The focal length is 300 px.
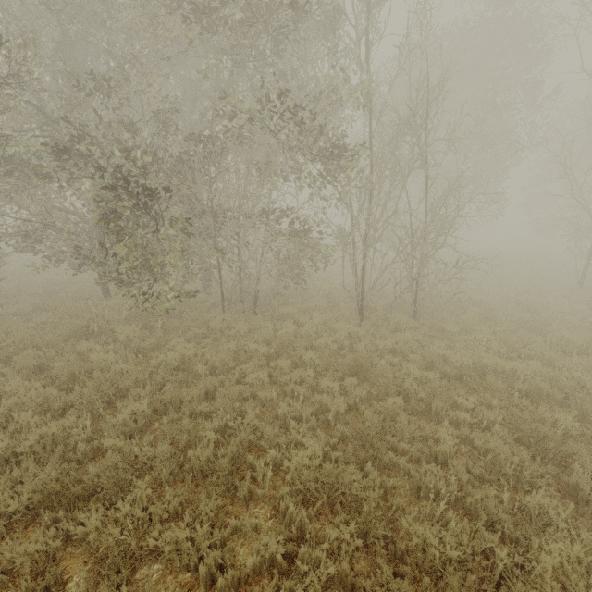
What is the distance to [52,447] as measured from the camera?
4.89 meters

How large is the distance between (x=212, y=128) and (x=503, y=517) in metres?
10.7

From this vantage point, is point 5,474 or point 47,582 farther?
point 5,474

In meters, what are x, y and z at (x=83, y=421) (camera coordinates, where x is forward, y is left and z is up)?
(5.35, 3.84, -2.26)

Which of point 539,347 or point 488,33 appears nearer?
point 539,347

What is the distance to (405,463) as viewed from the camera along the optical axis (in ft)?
15.0

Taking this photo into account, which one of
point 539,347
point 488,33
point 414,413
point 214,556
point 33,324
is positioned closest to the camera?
point 214,556

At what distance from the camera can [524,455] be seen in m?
4.29

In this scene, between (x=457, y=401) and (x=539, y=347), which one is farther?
(x=539, y=347)

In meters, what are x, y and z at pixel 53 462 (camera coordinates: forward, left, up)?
(4.23, 3.47, -2.38)

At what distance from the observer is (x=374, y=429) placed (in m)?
4.91

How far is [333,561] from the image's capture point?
3141mm

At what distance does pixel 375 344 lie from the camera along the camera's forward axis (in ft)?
27.4

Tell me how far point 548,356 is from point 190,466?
8.56 metres

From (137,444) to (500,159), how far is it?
74.6ft

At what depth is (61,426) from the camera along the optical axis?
5.14 metres

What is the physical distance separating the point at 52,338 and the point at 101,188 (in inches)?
188

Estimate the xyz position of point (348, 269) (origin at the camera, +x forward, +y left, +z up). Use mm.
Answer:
(18781, -3316, 1673)

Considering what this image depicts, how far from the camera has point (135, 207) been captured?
23.4 ft

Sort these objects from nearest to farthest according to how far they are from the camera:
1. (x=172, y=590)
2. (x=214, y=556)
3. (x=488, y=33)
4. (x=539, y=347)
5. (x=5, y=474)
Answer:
(x=172, y=590), (x=214, y=556), (x=5, y=474), (x=539, y=347), (x=488, y=33)

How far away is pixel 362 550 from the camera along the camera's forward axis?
3.57 metres

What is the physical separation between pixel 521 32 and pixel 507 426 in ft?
76.1
